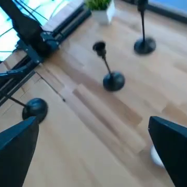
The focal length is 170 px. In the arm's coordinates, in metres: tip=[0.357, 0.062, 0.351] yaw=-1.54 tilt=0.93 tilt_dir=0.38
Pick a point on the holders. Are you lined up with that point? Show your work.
Holders: at (112, 78)
Spot straight below the gripper: (148, 166)
Offset right in the image ≈ -0.060 m
Offset up in the image ≈ 0.254 m
Image right, in the arm's axes = (cos(yaw), sin(yaw)) = (cos(-1.54), sin(-1.54)) = (0.031, -1.000)
Image up, in the arm's axes = (-sin(yaw), cos(yaw)) = (1.000, 0.031)
Move = offset right × image right + offset up × image up = -0.060 × (0.031, -1.000) + 0.254 × (1.000, 0.031) = (0.252, 0.068) m
Goal = tip + move = (0.357, 0.062) + (0.252, 0.068) = (0.609, 0.130) m
Distance to move = √(0.252² + 0.068²) = 0.261 m
Lined up (within 0.02 m)? 0.261 ≥ 0.02, so no
